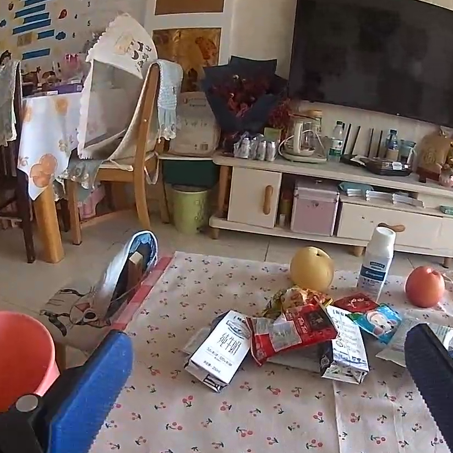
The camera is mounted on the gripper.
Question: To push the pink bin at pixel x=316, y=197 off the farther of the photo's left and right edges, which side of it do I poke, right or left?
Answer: Right

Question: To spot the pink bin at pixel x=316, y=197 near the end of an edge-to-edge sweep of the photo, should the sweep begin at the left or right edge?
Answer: Left

